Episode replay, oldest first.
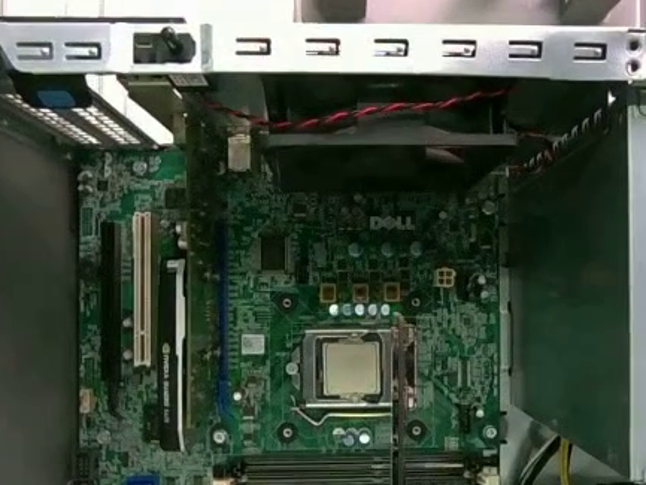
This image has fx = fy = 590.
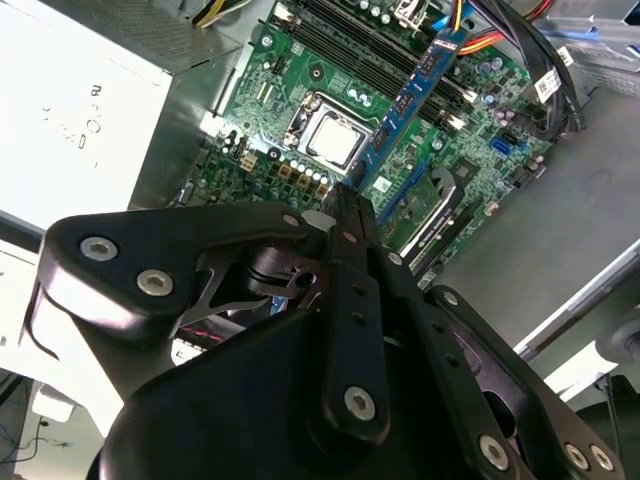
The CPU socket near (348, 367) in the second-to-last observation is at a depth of 33.6 centimetres.
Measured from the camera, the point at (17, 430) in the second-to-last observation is 28.3 centimetres away.
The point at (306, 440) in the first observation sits 33.9 centimetres from the camera.
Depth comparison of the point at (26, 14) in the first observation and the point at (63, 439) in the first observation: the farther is the point at (26, 14) in the first observation.
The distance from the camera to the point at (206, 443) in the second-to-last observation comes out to 33.9 centimetres.
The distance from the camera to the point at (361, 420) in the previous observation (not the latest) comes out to 33.9 centimetres.
